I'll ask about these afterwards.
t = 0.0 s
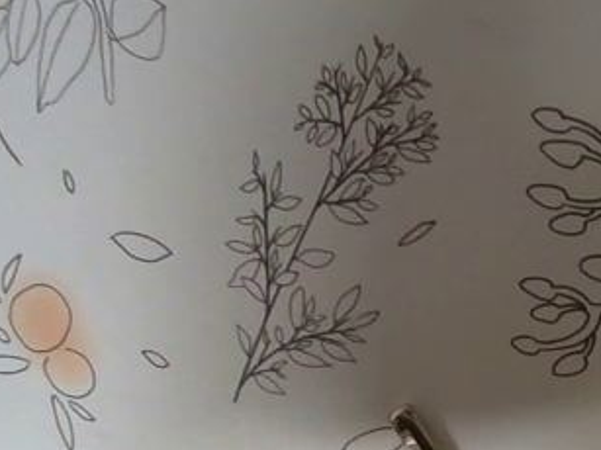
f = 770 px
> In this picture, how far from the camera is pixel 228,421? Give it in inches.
5 in.
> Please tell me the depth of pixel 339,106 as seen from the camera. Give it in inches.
4 in.
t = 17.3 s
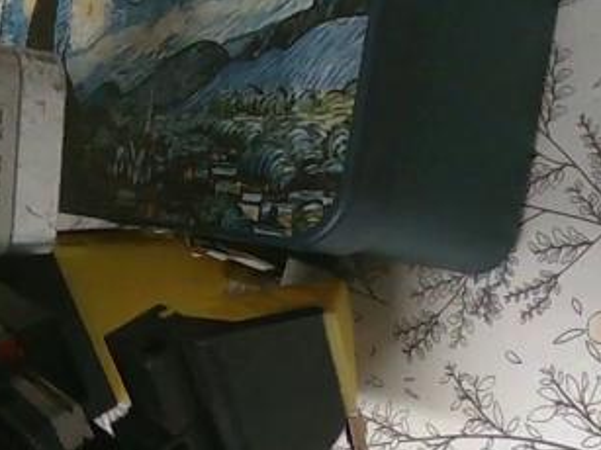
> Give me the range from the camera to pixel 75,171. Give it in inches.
9 in.
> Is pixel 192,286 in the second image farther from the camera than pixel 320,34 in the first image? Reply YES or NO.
YES.
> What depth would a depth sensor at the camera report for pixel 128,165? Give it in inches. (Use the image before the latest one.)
5 in.
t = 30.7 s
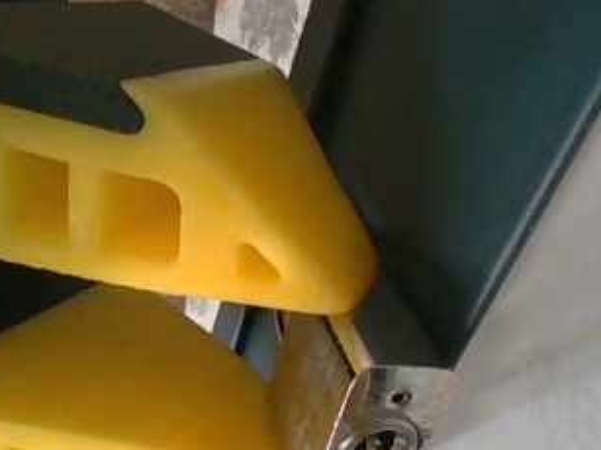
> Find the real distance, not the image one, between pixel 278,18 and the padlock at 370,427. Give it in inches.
20 in.
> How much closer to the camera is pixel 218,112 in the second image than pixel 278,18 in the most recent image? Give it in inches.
15 in.
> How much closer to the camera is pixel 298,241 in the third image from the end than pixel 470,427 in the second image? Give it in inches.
4 in.
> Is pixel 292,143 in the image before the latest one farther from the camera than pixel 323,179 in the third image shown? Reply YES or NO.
YES.
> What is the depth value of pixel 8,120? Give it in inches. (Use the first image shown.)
5 in.
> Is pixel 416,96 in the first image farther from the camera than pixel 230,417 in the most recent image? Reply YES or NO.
NO.
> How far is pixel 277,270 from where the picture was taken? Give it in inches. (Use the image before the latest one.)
9 in.
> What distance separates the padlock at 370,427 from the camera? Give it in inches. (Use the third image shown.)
4 in.
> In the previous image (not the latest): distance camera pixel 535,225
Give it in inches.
8 in.
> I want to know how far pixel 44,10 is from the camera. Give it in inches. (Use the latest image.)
4 in.
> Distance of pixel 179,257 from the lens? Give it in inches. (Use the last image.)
4 in.
